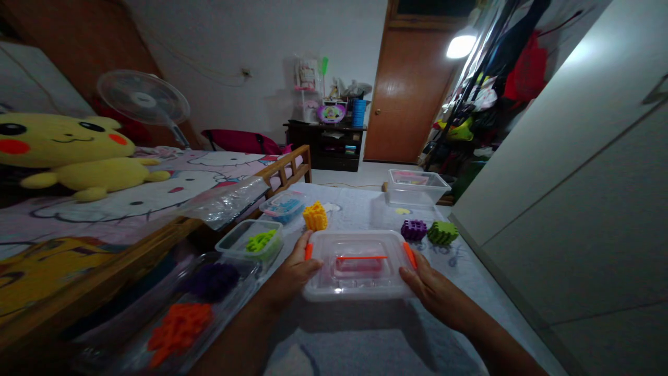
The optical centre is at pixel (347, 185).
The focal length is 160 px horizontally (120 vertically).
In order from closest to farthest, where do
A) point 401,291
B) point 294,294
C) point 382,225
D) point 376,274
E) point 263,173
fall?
point 294,294
point 401,291
point 376,274
point 382,225
point 263,173

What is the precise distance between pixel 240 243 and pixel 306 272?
0.28 m

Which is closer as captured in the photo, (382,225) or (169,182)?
(382,225)

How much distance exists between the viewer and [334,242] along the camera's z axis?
0.32 meters

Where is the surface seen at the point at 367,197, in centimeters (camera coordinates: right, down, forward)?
(8.1, 6.6, 65.9)

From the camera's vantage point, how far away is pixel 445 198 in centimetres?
164.8

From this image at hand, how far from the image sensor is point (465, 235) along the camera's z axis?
1.13 metres

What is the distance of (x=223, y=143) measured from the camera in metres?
1.25

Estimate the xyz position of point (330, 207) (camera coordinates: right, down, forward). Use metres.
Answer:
(-0.061, 0.103, 0.577)

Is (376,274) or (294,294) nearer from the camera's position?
(294,294)

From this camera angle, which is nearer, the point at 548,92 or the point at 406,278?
the point at 406,278

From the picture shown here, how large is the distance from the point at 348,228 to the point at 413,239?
188 millimetres

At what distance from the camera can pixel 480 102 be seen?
1339 mm

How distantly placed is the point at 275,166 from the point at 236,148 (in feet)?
2.63

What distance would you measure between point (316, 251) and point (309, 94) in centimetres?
219.0

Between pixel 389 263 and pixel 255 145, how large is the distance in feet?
4.45

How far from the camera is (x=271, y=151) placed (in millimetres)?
1303

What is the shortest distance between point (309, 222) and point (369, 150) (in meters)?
2.49

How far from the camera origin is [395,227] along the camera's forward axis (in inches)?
19.52

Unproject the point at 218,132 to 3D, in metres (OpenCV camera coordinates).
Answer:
(-0.959, -0.524, 1.201)

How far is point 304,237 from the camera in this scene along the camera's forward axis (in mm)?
316

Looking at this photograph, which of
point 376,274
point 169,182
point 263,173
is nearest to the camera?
point 376,274

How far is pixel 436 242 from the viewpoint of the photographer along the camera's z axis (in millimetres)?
444
